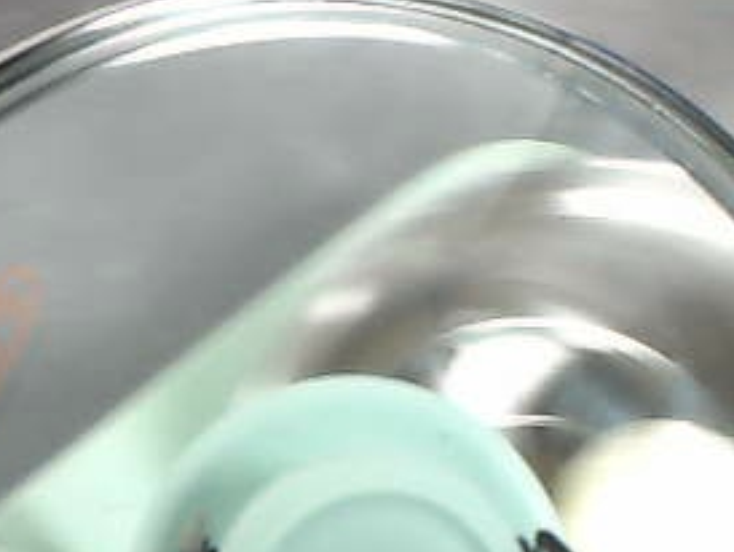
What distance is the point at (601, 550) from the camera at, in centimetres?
The point at (601, 550) sits about 17.7 cm away.
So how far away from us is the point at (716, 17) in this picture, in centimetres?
It's about 42.3 cm away.
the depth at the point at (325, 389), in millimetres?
Roughly 121 mm.
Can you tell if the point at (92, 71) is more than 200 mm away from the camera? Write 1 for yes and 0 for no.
0
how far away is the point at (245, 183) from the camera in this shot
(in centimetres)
16.8 cm, roughly.
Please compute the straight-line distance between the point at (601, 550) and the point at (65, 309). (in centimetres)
The distance is about 8.4 cm.
